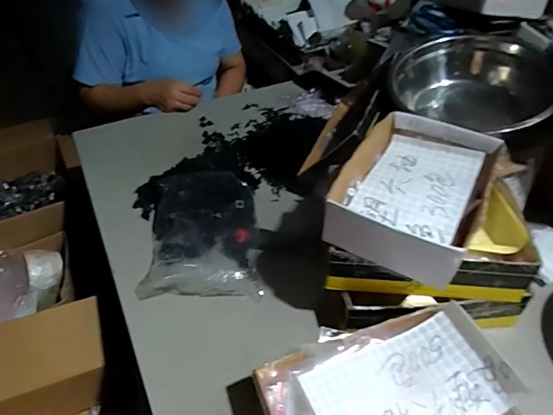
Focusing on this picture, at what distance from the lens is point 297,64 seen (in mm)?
1293

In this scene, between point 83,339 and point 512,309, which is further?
point 83,339

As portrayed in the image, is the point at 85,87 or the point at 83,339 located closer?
the point at 83,339

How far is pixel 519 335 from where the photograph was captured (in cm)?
60.0

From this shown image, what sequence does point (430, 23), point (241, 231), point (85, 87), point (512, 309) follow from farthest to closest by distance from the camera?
point (85, 87) > point (430, 23) > point (241, 231) > point (512, 309)

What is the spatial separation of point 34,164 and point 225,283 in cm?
85.9

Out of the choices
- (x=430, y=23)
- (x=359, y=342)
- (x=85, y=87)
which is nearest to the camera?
(x=359, y=342)

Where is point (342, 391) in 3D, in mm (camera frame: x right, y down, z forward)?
(72, 202, 474)

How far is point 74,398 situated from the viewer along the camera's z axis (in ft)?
2.49

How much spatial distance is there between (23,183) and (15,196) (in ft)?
0.19

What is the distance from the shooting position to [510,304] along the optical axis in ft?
1.84

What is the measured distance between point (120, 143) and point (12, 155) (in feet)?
1.44

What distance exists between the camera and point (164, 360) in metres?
0.58

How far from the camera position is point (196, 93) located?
39.61 inches

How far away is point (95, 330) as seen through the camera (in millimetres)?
752

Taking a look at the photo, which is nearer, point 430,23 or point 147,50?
point 430,23

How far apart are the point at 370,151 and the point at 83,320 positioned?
1.841 ft

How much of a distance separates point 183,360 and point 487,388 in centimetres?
37.0

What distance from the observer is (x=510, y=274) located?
513 mm

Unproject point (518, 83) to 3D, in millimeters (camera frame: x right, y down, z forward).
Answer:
(370, -190, 663)

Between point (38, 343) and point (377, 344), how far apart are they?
55.7cm

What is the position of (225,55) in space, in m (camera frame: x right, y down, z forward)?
(-0.143, -0.421, 1.203)

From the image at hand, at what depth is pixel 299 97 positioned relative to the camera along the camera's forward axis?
103.2cm
